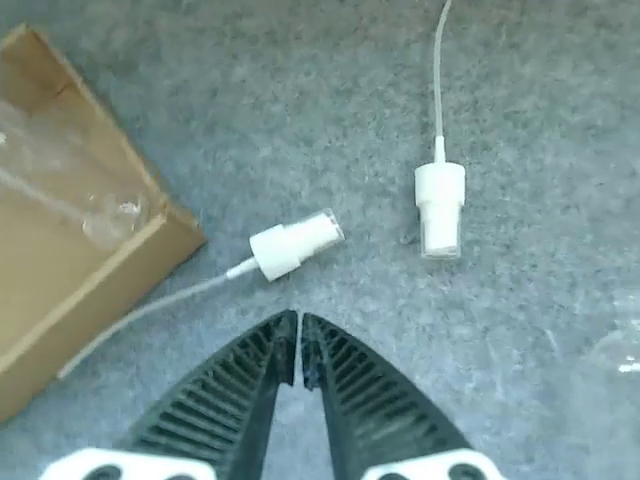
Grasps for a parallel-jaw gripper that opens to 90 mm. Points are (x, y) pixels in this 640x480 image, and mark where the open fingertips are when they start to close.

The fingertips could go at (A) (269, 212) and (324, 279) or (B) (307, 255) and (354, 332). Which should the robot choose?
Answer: A

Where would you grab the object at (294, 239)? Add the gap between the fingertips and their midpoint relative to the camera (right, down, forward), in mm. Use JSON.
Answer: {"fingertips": [[278, 210], [321, 279]], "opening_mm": 43, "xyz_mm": [-15, 2, 218]}

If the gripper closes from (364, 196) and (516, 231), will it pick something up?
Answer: Yes

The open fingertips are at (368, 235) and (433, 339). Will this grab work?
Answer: No

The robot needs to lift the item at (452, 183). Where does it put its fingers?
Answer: [[394, 218], [488, 214]]

